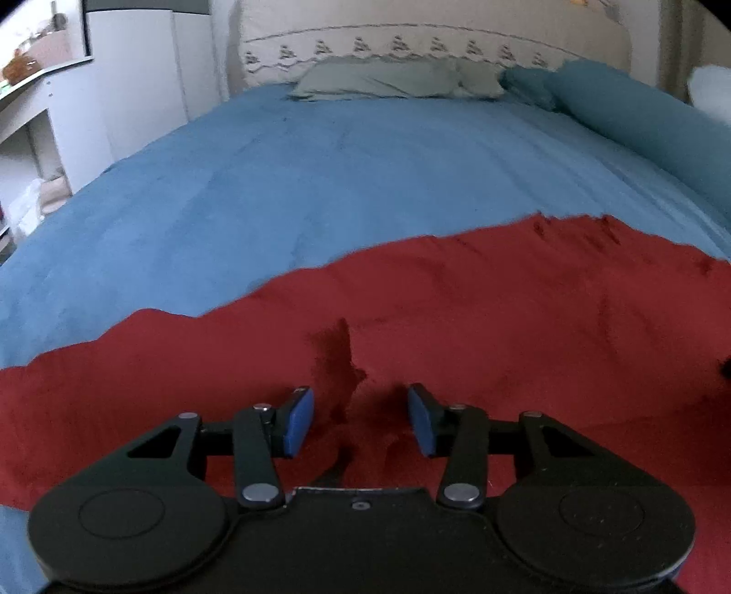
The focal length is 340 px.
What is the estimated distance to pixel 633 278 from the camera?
0.207 metres

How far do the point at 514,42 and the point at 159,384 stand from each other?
162.8 cm

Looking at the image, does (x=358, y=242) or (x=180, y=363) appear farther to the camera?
(x=358, y=242)

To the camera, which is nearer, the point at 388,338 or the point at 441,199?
the point at 388,338

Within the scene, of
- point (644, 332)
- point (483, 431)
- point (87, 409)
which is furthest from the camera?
point (644, 332)

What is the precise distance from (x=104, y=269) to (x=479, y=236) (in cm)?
32.6

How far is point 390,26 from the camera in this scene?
1.036m

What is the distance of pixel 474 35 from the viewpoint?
1.029 metres

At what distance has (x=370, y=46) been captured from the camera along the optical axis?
1091 mm

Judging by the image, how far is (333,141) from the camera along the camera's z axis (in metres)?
0.479

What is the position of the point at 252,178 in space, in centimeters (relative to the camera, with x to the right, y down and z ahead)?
(-13.5, -15.4, 37.4)

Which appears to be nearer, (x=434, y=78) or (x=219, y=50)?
(x=434, y=78)

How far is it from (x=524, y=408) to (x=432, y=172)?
0.311 metres

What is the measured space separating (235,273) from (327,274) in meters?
0.069

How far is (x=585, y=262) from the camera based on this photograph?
0.232m

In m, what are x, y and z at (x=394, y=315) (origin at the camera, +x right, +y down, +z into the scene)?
(0.016, 0.004, 0.186)

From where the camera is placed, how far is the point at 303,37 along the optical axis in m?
1.073

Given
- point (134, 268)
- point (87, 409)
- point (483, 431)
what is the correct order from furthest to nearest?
point (134, 268) → point (87, 409) → point (483, 431)

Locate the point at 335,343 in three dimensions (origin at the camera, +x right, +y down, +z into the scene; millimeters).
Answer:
(-15, 18, 173)

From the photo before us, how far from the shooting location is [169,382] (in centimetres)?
15.2

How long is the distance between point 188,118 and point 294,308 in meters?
1.253

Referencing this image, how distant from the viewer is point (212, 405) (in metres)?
0.143

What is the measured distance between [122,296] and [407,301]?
211 mm
